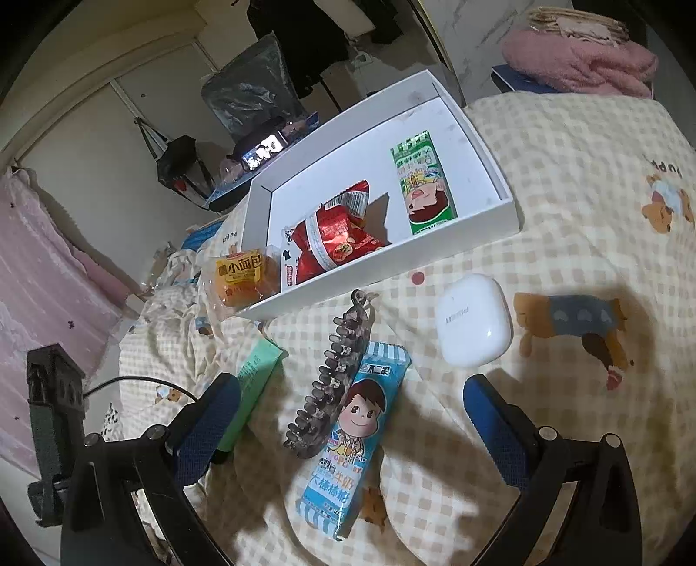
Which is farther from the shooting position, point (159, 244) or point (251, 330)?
point (159, 244)

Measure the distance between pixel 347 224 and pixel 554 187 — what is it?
0.482ft

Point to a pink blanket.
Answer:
(579, 61)

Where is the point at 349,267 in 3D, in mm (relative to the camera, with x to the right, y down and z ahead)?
(-1, -21, 182)

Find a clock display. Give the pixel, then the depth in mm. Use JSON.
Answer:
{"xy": [263, 153], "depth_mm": 774}

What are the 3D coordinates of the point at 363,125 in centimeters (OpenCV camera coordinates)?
(1.5, -19.6, 25.8)

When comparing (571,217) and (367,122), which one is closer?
(571,217)

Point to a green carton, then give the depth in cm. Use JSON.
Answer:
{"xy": [424, 183], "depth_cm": 19.1}

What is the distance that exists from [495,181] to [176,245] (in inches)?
65.92

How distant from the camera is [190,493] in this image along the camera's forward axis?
0.673 ft

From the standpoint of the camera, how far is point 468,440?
0.118 metres

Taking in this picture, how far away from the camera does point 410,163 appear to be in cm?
20.9

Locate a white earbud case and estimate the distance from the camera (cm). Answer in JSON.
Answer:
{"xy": [474, 320], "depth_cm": 12.5}

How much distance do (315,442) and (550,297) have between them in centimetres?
17.3

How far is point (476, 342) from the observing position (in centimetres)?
12.3

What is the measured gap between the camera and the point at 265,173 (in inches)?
12.44

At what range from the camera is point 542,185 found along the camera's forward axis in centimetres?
13.0

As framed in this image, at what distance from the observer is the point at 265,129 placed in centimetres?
77.9

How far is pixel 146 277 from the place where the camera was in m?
1.199

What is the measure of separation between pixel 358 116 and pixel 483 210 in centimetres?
20.5

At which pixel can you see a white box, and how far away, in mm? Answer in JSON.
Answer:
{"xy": [474, 237], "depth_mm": 150}

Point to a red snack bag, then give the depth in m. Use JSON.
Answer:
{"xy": [335, 237], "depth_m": 0.183}

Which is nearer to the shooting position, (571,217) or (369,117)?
(571,217)
